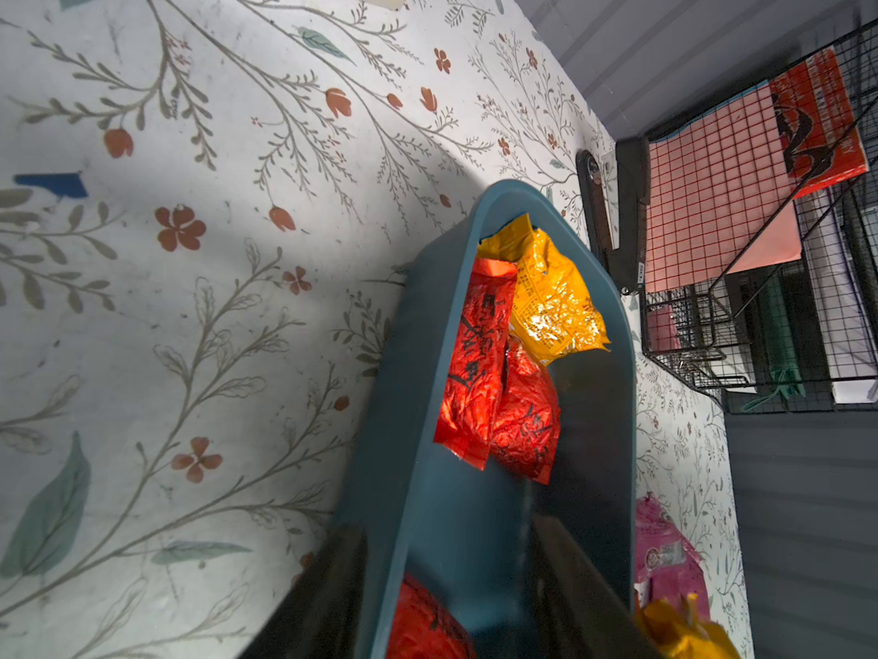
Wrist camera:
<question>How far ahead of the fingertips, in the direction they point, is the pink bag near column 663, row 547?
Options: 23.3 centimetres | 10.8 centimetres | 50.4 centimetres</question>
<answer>10.8 centimetres</answer>
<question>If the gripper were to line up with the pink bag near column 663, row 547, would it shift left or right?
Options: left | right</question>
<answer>right</answer>
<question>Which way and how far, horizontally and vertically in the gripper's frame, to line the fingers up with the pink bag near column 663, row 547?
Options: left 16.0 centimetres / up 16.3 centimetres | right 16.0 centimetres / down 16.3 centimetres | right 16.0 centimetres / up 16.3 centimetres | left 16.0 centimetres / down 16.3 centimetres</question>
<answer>right 16.0 centimetres / down 16.3 centimetres</answer>
